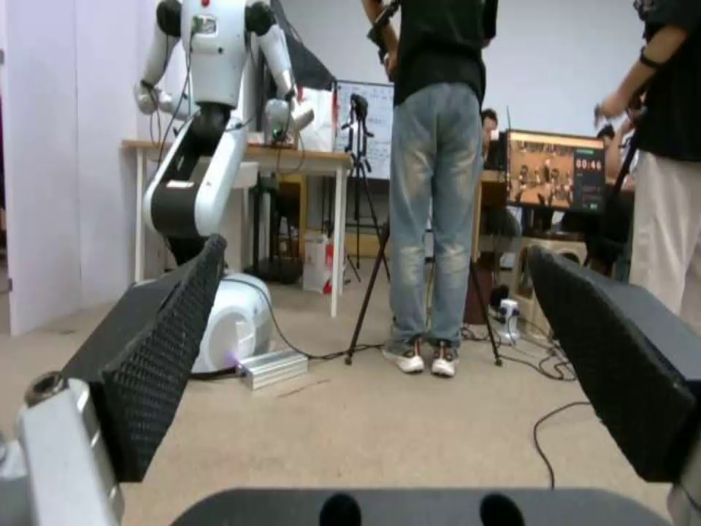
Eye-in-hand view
Depth of pixel 338,399 from the viewer? [m] Round it. Approximately 1.1 metres.
what's the real distance pixel 338,399 to pixel 272,467
[m] Round it. Approximately 0.3 metres.
Tell me how far into the scene pixel 546,42 sits, measured from the camera. [m] Round it. Approximately 3.6 metres.
Could you estimate how far pixel 82,288 is from the camera? [m] Round it. Approximately 1.7 metres.
Would you say pixel 204,67 sits under 2 metres away from the camera? Yes.
Calculate the distance from pixel 199,391 to pixel 204,67. [m] Round it. Approximately 0.9 metres.
So which is further, pixel 466,158 or pixel 272,467? Pixel 466,158.
Let me know the depth of pixel 199,391. [m] Round it. Approximately 1.1 metres.
